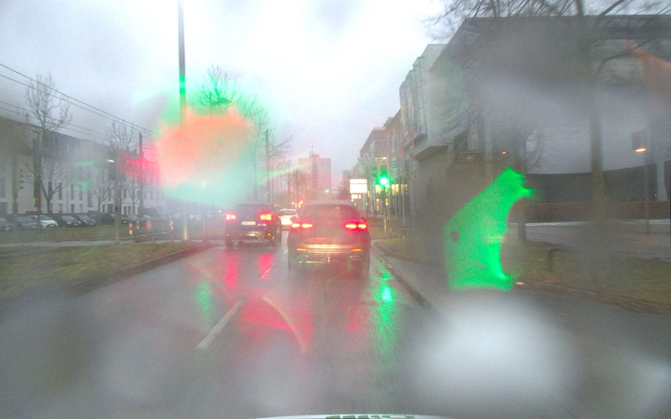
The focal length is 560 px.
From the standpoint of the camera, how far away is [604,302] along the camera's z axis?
26.5 ft

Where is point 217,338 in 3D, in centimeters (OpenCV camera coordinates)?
(-145, 148, 658)

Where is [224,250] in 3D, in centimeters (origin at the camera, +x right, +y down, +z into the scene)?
(-404, 149, 1964)

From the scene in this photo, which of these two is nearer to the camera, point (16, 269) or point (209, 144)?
point (16, 269)

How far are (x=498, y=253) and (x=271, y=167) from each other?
46033mm

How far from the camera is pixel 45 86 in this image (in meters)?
33.3

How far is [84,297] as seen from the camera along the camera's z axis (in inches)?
371

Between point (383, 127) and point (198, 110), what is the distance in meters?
36.3

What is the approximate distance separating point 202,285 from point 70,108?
27868 millimetres

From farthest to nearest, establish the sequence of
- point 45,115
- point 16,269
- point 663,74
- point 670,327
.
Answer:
point 45,115
point 16,269
point 663,74
point 670,327

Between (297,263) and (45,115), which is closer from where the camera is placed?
(297,263)

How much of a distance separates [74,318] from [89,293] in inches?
85.1

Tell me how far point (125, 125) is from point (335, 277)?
39.7m

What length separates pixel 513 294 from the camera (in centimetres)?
917

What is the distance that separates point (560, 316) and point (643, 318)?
973mm

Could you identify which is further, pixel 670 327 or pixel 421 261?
pixel 421 261

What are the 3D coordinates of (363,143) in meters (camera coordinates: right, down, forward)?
(2.67, -7.02, 66.58)

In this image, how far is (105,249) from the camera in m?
18.0

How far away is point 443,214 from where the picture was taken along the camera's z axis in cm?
2992

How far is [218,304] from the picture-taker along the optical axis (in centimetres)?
867

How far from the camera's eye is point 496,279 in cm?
1088

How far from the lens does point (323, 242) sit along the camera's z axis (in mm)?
11839

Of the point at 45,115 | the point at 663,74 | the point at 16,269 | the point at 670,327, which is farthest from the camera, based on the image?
the point at 45,115
